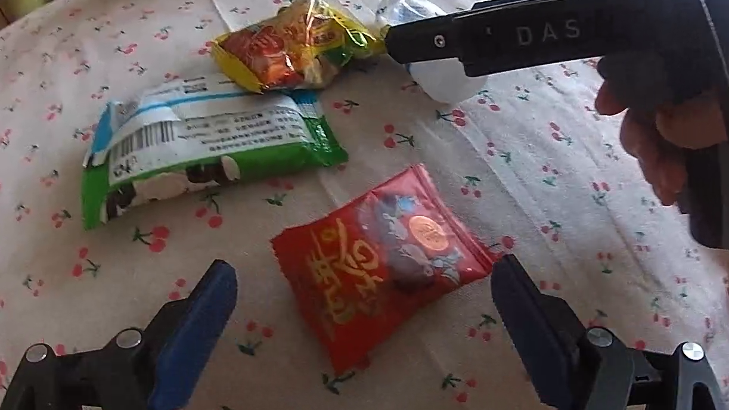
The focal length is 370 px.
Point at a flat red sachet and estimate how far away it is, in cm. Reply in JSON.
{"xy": [381, 258], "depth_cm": 11.8}
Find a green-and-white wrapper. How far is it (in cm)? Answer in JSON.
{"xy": [207, 145], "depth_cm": 13.9}
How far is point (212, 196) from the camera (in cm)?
14.8
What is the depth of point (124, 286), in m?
0.118
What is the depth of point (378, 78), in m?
0.202
